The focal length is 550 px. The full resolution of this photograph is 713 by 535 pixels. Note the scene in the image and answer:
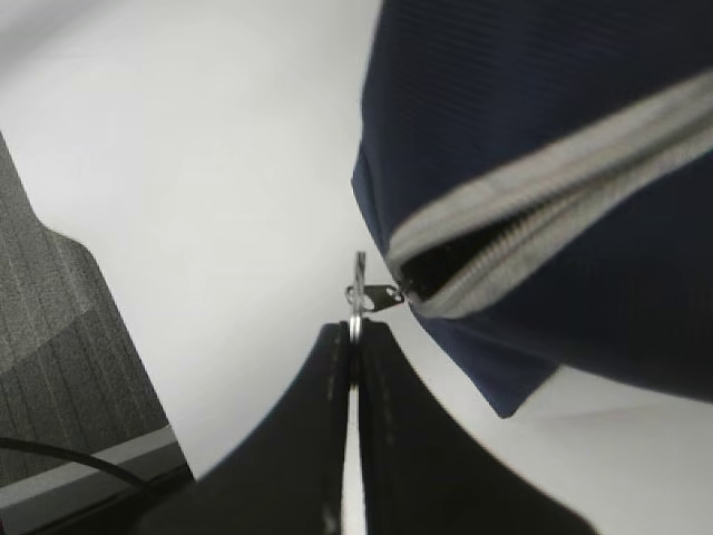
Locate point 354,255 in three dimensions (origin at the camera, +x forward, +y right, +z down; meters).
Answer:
(0.272, -0.002, 0.004)

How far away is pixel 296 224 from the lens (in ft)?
0.938

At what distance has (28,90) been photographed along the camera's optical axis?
0.370 m

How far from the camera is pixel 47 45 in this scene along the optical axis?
37.6cm

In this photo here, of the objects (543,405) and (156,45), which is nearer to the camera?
(543,405)

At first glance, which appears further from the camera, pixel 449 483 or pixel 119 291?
pixel 119 291

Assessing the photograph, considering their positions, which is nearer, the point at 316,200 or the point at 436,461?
the point at 436,461

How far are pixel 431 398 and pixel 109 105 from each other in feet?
1.073

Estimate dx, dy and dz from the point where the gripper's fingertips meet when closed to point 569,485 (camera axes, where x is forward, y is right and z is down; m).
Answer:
(0.100, 0.086, 0.070)

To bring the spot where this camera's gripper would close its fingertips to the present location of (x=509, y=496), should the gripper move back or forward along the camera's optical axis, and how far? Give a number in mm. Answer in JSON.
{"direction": "back", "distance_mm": 59}

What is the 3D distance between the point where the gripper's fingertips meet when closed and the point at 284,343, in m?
0.156

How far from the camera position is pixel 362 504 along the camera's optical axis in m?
0.243

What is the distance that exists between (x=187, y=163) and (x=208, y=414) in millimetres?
140

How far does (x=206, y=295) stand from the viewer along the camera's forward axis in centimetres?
29.1

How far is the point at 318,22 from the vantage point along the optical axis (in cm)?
31.5

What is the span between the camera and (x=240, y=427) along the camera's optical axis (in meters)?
0.267

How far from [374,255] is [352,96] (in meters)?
0.091

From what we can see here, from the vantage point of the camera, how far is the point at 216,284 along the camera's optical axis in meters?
0.291

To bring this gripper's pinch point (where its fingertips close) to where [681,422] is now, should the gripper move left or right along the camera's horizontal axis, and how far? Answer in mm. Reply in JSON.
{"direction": "right", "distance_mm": 127}

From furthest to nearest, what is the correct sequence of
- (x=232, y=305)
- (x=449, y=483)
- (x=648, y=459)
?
1. (x=232, y=305)
2. (x=648, y=459)
3. (x=449, y=483)

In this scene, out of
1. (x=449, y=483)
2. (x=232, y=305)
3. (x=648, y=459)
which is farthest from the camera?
(x=232, y=305)

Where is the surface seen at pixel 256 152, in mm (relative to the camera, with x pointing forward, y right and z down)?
(304, -57, -53)

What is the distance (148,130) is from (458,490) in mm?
316

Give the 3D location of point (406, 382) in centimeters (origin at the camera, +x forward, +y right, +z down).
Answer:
(9.1, 0.8, 2.3)

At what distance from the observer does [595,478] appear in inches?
8.64

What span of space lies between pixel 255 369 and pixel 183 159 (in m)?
0.130

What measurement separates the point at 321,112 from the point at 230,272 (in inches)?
3.93
